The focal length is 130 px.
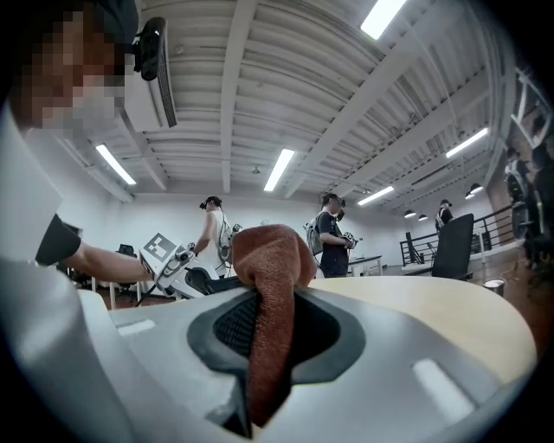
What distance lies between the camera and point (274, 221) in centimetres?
367.5

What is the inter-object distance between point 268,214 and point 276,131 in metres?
2.139

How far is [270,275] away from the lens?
0.095 m

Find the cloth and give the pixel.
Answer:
(272, 259)

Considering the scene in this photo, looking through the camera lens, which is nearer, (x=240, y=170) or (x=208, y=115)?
(x=208, y=115)

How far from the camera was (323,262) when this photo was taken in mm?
1206

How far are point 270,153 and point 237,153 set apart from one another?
2.283 ft

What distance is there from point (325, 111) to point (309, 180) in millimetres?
2053

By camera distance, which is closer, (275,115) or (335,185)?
(275,115)

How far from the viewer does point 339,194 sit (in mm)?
3840

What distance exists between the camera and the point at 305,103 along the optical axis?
154.1cm

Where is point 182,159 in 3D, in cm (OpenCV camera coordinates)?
(-216.9, -140.2, 238.7)

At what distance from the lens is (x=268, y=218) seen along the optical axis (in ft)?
11.933

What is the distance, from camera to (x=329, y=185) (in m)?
3.911

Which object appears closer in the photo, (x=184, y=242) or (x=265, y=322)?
(x=265, y=322)

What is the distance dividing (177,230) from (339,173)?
179.57 inches

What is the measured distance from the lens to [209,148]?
2.261m

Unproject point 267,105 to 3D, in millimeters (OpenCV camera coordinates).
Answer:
(-158, -1743, 1562)
